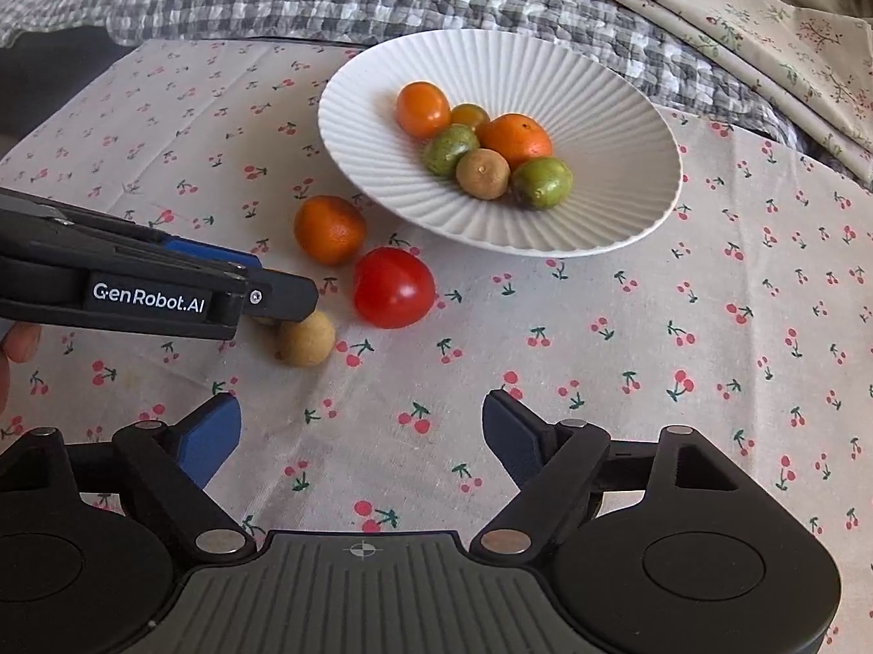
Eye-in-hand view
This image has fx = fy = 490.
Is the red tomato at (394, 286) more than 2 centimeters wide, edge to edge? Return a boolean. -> true
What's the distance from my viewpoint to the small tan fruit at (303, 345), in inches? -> approximately 8 inches
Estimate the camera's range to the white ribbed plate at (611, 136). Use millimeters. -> approximately 270 millimeters
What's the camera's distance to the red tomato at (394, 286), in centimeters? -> approximately 21 centimeters
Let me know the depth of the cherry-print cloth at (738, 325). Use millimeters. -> approximately 208 millimeters
